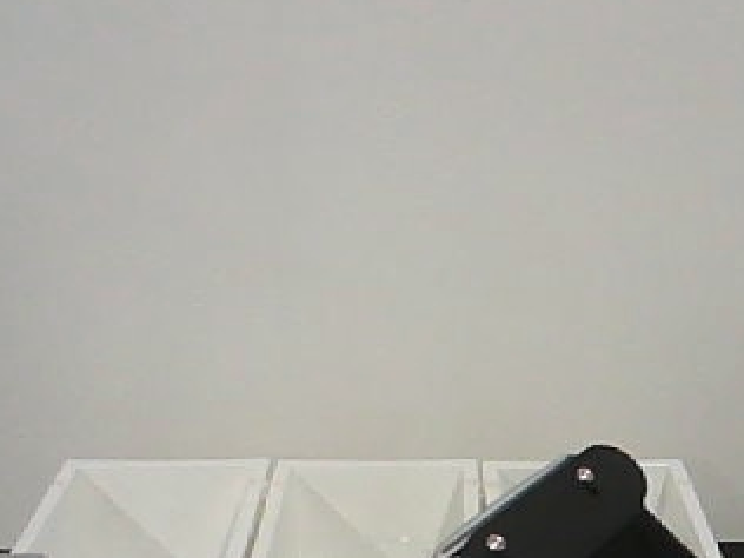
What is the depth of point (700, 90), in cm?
83.5
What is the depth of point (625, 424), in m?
0.94
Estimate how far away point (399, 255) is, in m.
0.89
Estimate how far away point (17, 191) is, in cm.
86.4
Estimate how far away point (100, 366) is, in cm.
91.7
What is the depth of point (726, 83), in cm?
83.4
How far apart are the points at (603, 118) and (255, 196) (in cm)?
26.3
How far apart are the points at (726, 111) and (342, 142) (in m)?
0.28
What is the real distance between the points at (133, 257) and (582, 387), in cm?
36.2
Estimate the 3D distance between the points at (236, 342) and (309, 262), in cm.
8.8
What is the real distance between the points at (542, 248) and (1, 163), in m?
0.41
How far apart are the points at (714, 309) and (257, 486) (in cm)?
37.5
